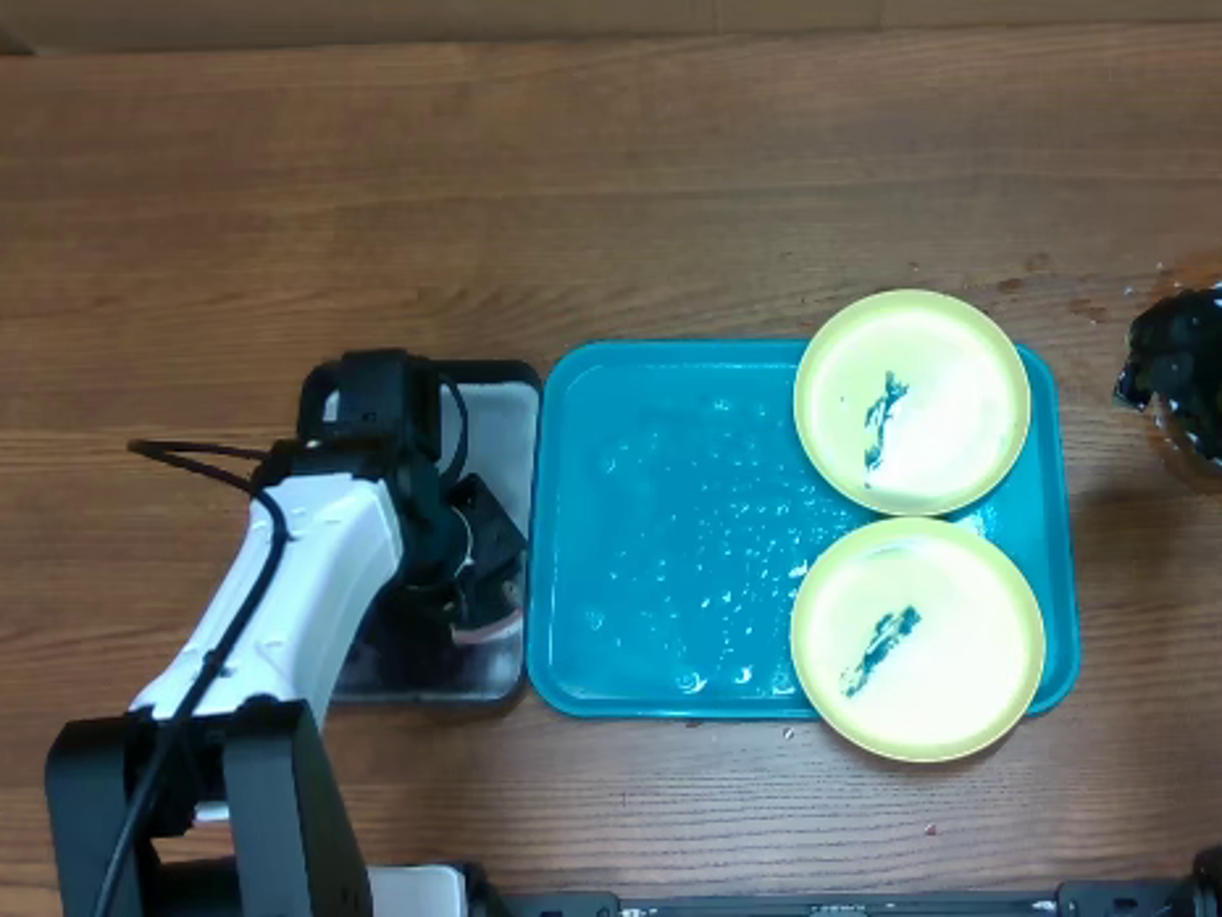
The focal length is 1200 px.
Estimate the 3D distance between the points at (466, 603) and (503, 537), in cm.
5.1
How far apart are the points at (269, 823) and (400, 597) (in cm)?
36.4
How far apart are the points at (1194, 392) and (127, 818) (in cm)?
55.7
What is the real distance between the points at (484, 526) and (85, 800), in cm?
38.2
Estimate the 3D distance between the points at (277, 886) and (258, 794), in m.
0.034
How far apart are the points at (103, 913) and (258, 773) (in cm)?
7.6
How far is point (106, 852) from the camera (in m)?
0.430
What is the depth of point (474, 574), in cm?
78.8
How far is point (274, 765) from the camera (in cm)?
42.9
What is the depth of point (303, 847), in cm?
43.0
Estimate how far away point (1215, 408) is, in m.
0.671
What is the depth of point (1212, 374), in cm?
65.9
